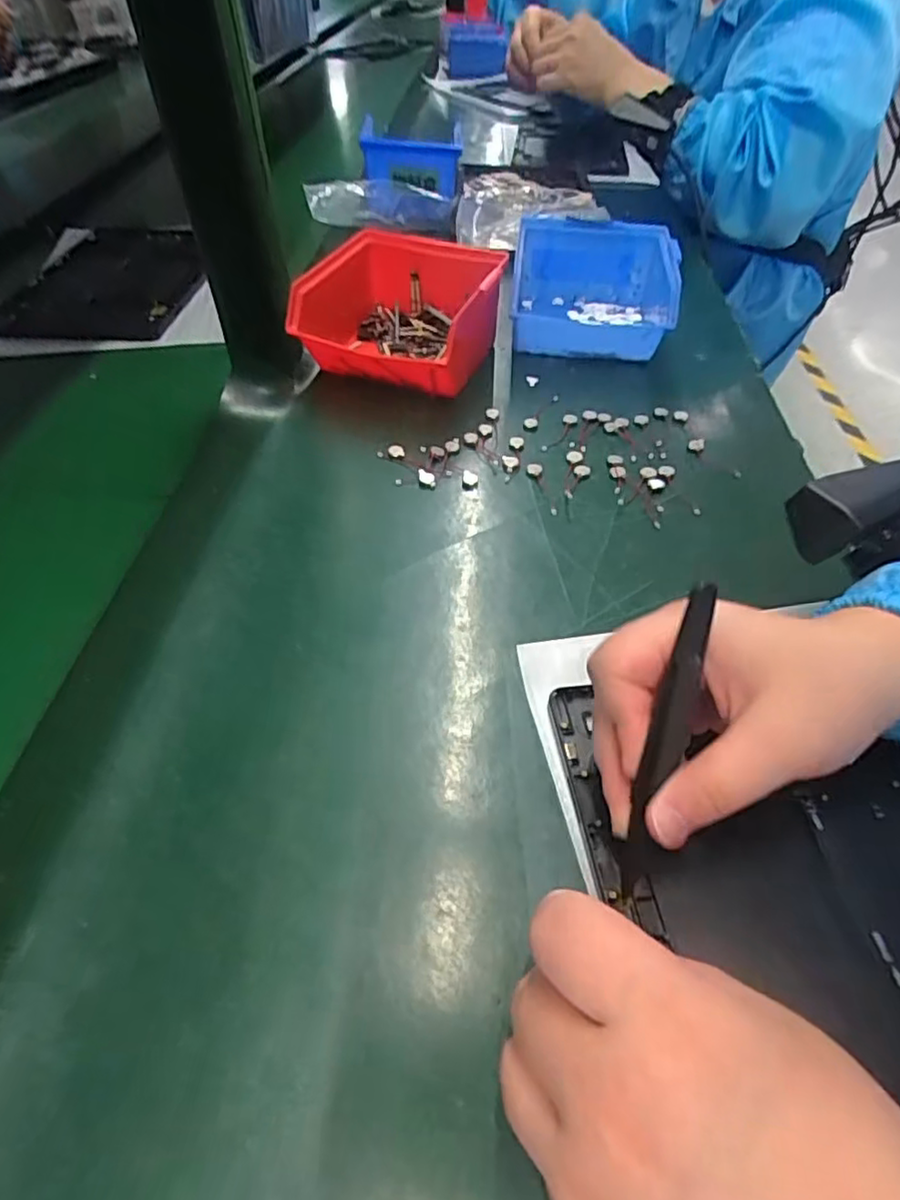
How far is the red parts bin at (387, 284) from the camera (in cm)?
47.3
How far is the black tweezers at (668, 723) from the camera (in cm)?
22.0
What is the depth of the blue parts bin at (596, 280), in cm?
50.8
